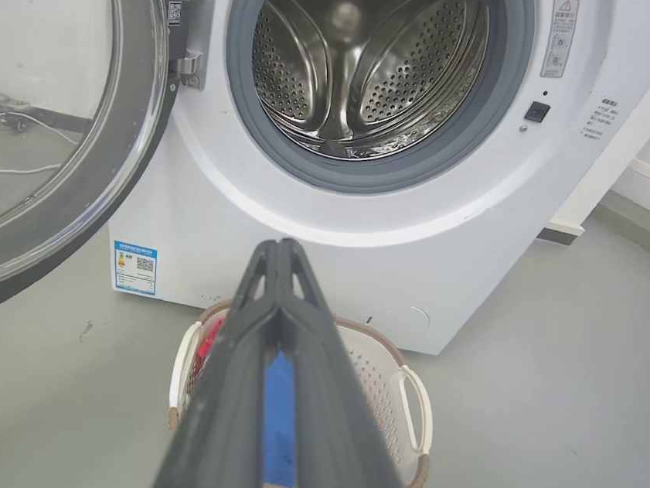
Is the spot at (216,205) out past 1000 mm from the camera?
no
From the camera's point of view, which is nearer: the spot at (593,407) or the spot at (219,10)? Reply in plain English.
Pretty sure it's the spot at (219,10).
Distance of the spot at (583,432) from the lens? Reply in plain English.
It's about 745 mm away.
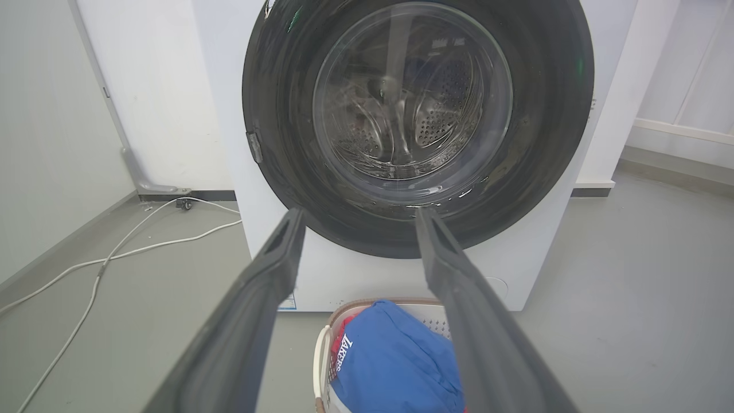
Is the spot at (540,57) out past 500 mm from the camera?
no
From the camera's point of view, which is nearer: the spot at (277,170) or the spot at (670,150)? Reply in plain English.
Pretty sure it's the spot at (277,170).
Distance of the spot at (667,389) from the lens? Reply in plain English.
It's about 509 mm away.
